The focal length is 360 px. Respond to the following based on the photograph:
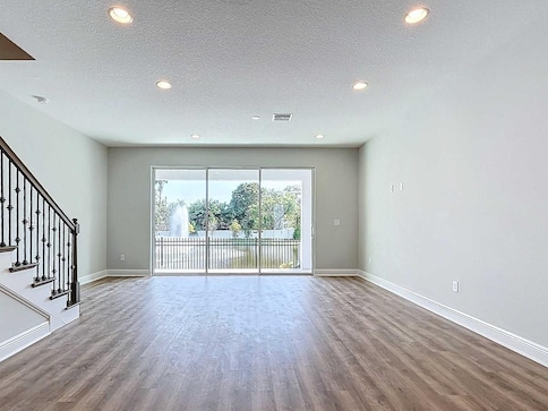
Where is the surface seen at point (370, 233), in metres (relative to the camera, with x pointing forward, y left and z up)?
(7.21, -1.90, -0.58)

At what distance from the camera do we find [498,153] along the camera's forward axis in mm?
3572

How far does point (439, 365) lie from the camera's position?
2.86 metres

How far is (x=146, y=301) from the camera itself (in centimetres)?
505

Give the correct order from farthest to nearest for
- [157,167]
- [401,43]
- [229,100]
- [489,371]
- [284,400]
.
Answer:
[157,167]
[229,100]
[401,43]
[489,371]
[284,400]

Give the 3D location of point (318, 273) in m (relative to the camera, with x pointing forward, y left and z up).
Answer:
(7.88, -0.97, -1.51)

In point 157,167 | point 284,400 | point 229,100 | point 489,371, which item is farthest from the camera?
point 157,167

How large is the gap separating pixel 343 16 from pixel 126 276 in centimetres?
650

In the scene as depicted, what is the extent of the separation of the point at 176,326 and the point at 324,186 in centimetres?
499

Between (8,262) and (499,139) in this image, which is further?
(499,139)

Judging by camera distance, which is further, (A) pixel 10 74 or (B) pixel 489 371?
(A) pixel 10 74

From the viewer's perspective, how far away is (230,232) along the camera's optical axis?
792 centimetres

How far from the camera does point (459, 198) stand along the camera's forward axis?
419cm

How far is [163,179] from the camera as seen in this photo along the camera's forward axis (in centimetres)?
785

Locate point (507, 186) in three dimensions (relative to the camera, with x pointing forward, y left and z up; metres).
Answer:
(3.43, -2.13, 0.17)

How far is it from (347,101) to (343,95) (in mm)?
240

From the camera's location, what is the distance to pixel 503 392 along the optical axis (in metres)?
2.41

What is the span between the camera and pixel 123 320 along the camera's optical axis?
157 inches

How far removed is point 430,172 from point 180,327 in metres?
3.69

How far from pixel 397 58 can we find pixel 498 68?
3.01 feet

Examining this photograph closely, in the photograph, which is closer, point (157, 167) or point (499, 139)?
point (499, 139)

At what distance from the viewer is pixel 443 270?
14.7ft

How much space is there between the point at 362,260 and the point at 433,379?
16.9 feet
